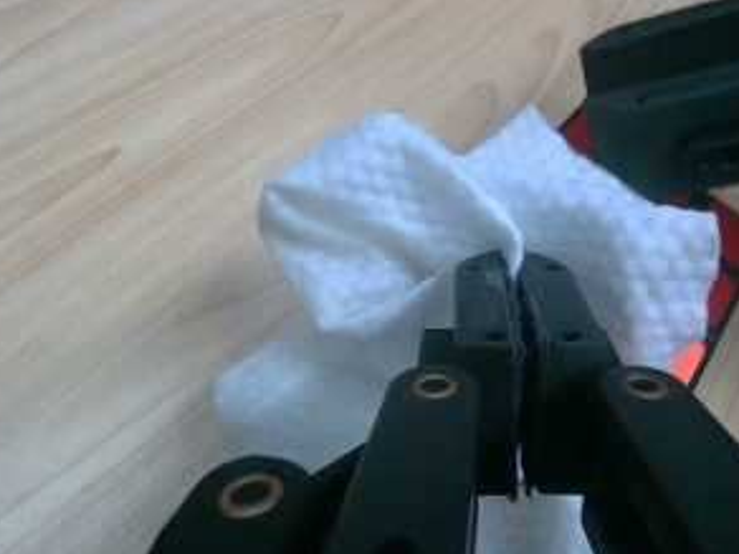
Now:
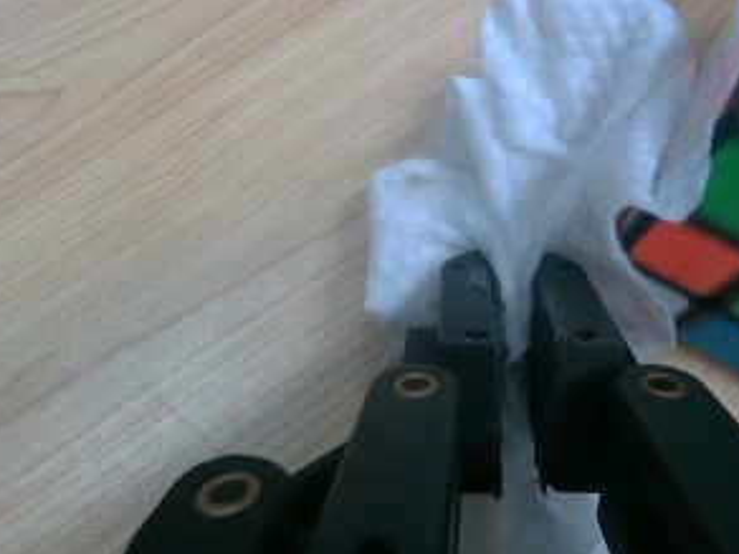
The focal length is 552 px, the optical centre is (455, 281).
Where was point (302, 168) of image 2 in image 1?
[39, 409]
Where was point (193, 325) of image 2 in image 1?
out of view
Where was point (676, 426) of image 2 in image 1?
on the gripper
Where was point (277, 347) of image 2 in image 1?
out of view
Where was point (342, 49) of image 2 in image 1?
[82, 285]
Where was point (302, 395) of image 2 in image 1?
out of view
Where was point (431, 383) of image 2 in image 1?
on the gripper
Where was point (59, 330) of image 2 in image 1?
out of view
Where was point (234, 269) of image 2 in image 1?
out of view
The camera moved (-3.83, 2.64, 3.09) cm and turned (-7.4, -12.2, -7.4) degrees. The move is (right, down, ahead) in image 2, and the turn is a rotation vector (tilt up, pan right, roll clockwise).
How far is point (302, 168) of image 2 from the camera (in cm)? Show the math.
Same point in image 1: (39, 409)
Lens distortion: small
Without the rotation = (39, 409) rotated by (7.4, 12.2, 7.4) degrees = (197, 285)
Disparity in y = 285 - 168 = 117 px
Pixels from centre = 285 - 281 = 4 px
Depth = (focal length * move down - pixels from centre * move ahead) / disparity = (552 * 2.64 - 4 * 3.09) / 117 = (1457.28 - 12.36) / 117 = 1444.92 / 117 = 12.3 cm
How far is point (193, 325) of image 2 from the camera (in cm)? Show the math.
Same point in image 1: out of view, so can't triangulate
Depth by eye: about 10.9 cm
